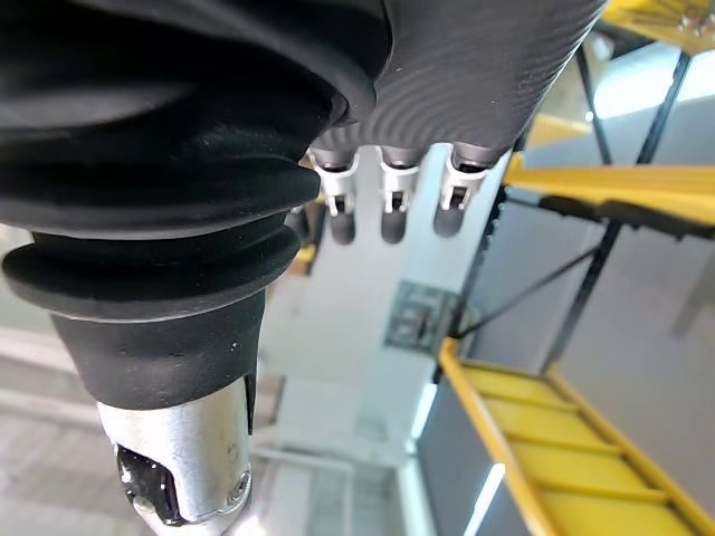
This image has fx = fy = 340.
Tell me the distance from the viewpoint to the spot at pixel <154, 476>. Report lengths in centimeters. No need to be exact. 9 cm.
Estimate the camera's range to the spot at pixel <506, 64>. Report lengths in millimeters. 60 mm.
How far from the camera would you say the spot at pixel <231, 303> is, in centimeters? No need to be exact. 7 cm.
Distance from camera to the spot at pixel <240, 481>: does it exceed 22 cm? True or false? False.
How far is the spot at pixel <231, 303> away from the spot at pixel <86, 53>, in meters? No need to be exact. 0.04 m.
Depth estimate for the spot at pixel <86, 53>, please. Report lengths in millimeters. 38 mm.
